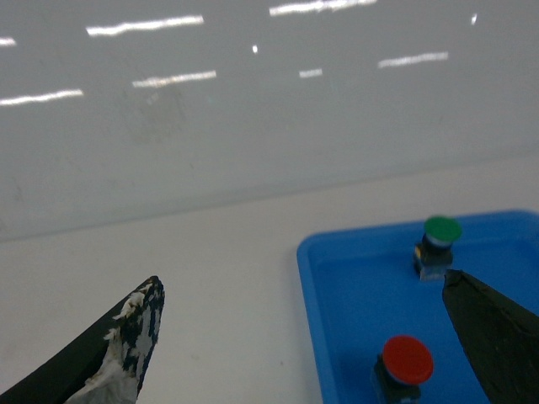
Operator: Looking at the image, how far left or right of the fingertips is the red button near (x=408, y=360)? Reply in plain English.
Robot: With respect to the gripper tips, the lateral displacement of the red button near (x=408, y=360) is 3.6 inches to the right.
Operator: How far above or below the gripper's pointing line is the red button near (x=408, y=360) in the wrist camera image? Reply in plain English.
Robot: The up/down offset of the red button near (x=408, y=360) from the tool axis, in the tool frame, is 6.3 inches down.
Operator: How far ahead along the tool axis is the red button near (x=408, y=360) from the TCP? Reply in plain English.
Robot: The red button near (x=408, y=360) lies ahead of the gripper tips, along the gripper axis, by 3.5 inches.
